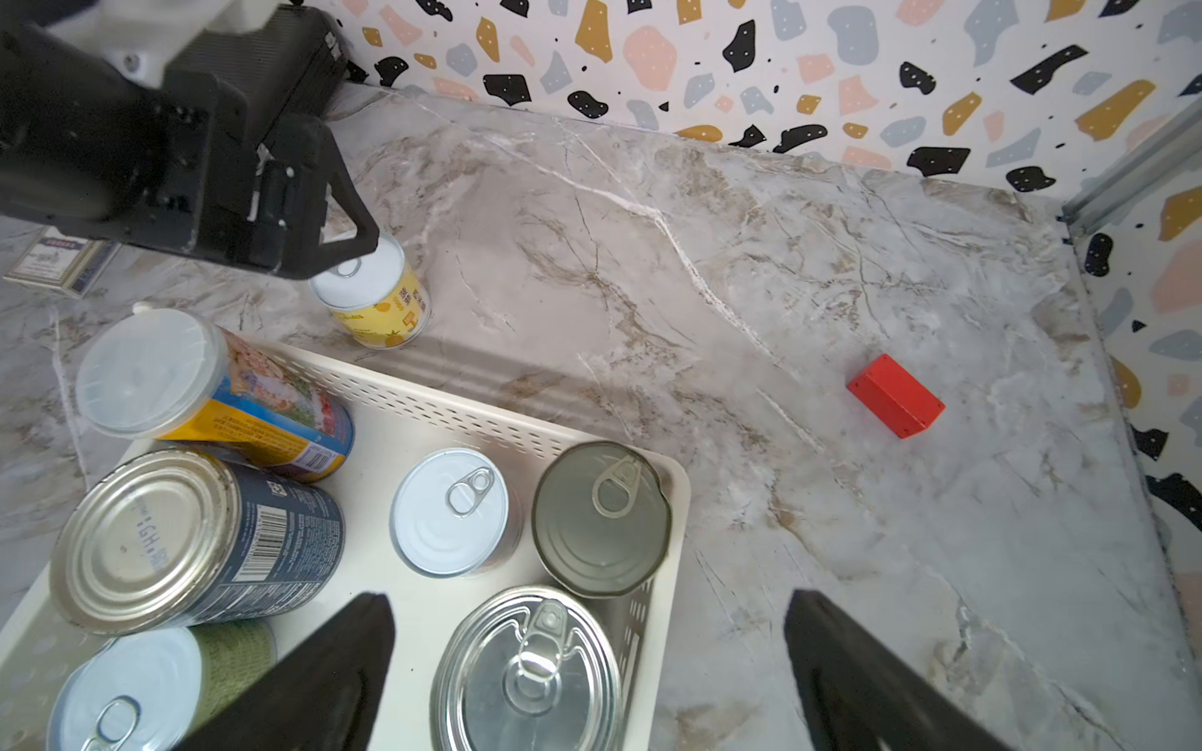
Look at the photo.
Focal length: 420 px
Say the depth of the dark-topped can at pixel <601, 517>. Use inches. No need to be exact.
9 inches
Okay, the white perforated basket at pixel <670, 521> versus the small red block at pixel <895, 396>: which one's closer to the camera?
the white perforated basket
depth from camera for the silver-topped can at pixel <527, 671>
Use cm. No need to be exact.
19 centimetres
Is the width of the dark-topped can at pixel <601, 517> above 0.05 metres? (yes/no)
yes
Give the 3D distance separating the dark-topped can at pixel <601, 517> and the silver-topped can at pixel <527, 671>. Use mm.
73 millimetres
